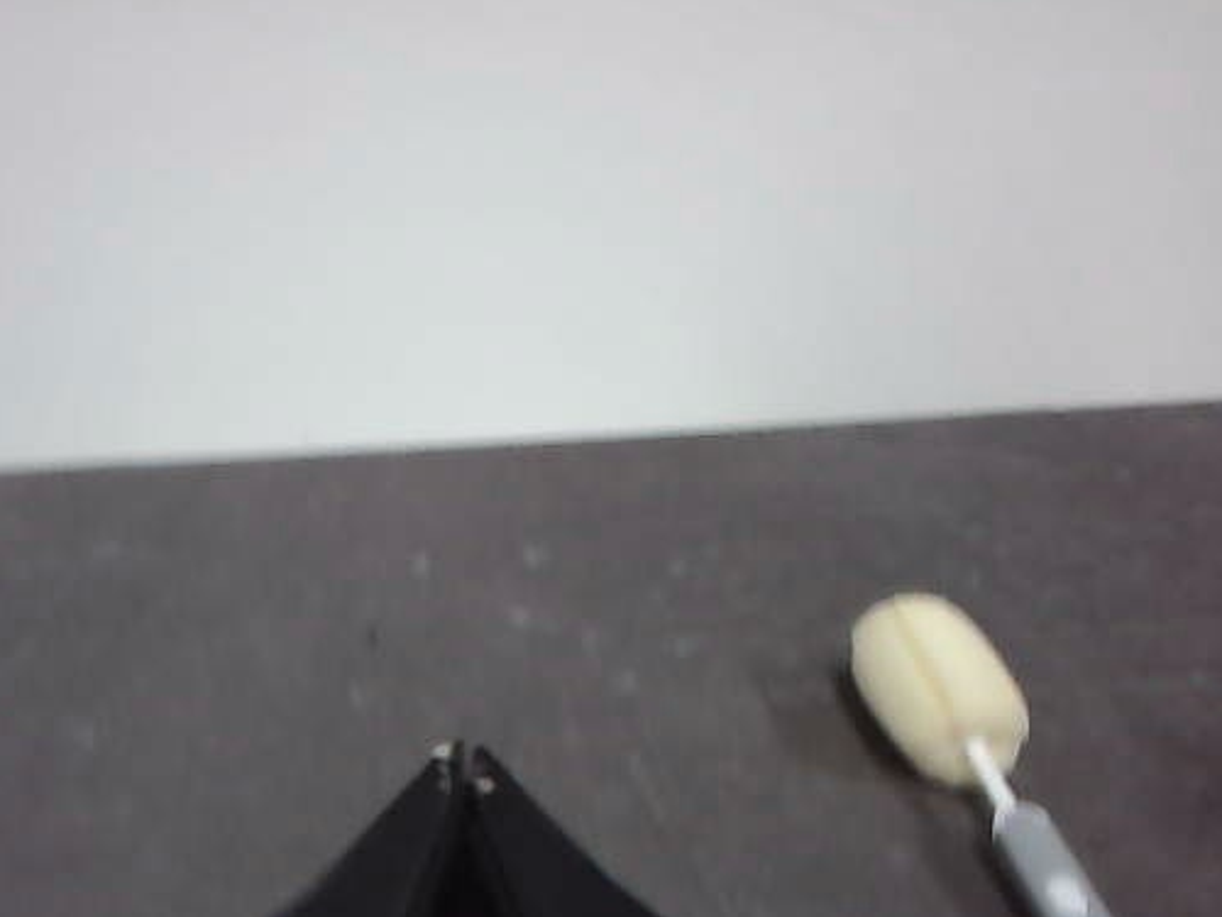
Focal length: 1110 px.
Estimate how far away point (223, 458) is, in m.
0.772
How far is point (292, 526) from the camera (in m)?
0.668
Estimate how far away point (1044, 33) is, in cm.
69.2
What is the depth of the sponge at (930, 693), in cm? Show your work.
Real span ~ 5.2 cm
Endpoints: (884, 725), (996, 650)
Span in the image = sqrt((996 - 884)**2 + (725 - 650)**2) = 135 px
Depth = focal length * real span / span in the image = 1110 * 5.2 / 135 = 42.8 cm
